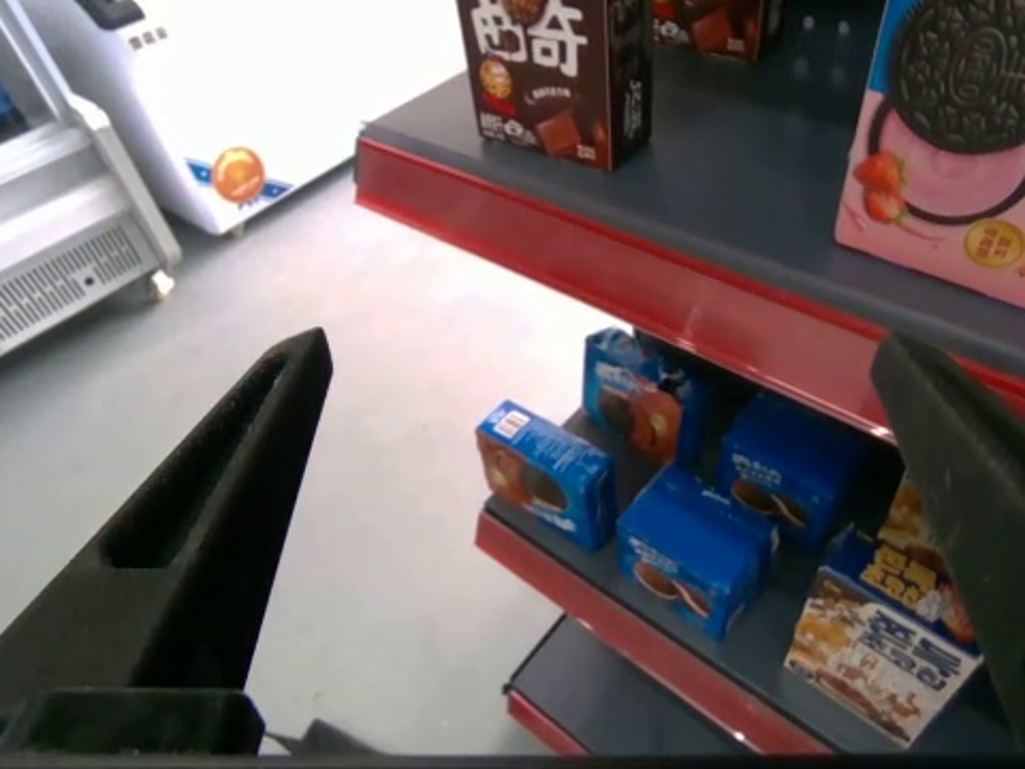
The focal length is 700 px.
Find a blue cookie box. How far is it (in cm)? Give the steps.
Position in the image: (791, 449)
Edge pixels: (724, 440), (843, 496)
Apparent size = √((843 − 724)² + (496 − 440)²) = 132 px
Physical size ≈ 11.1 cm
Distance = focal length × physical size / apparent size = 700 × 11.1 / 132 = 58.9 cm
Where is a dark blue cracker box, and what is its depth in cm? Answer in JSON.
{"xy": [549, 473], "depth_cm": 62.7}
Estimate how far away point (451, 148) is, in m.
0.391
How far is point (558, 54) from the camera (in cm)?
33.8
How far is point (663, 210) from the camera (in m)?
0.338
